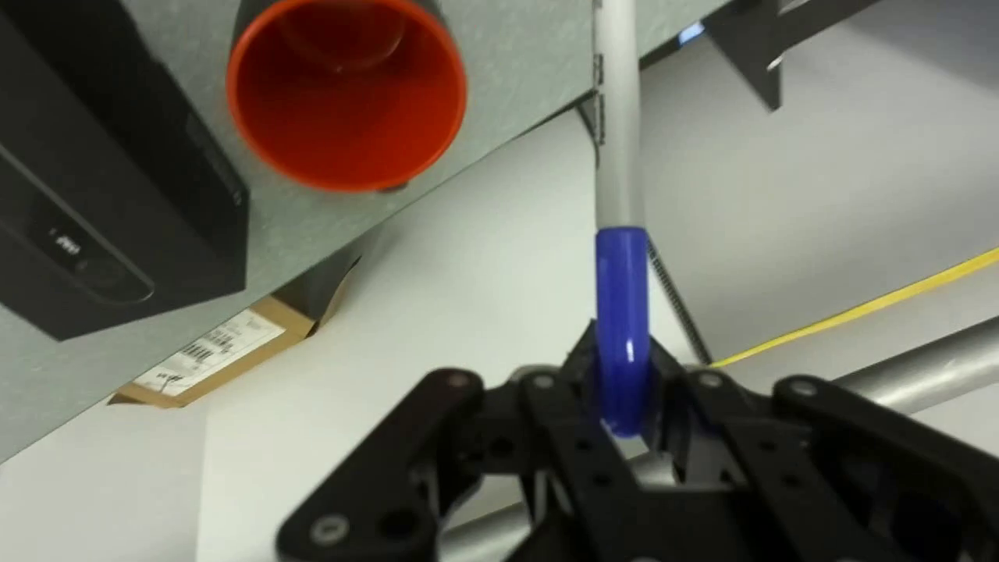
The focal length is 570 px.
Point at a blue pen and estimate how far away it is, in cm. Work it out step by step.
Pixel: (622, 239)
Edge pixels: (596, 218), (642, 217)
Size in pixels = sqrt((642 - 596)^2 + (218 - 217)^2) = 46 px
True size ≈ 1.2 cm
Depth = focal length * true size / size in pixels = 570 * 1.2 / 46 = 14.9 cm
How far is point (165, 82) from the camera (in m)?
0.274
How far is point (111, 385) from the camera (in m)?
0.470
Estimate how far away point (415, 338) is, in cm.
71.8
